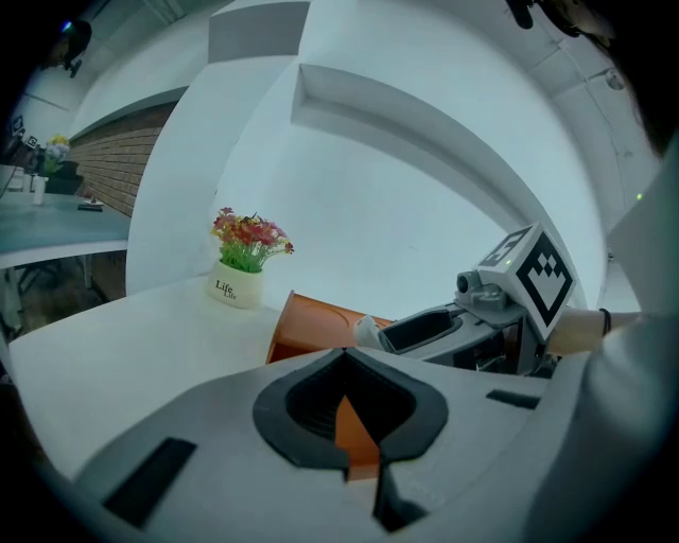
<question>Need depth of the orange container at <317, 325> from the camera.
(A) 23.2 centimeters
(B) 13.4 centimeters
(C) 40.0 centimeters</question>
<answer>(A) 23.2 centimeters</answer>
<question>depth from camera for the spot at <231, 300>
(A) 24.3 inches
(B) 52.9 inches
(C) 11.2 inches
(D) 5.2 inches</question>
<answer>(C) 11.2 inches</answer>
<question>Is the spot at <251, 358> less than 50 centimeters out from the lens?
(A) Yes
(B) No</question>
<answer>(A) Yes</answer>
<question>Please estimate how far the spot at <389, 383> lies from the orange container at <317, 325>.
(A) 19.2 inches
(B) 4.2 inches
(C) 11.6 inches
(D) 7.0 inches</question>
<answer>(D) 7.0 inches</answer>
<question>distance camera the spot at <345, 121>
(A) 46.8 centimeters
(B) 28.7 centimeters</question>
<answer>(A) 46.8 centimeters</answer>
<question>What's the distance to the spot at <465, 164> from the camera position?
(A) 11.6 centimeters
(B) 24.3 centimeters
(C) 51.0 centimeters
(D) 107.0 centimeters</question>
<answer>(C) 51.0 centimeters</answer>
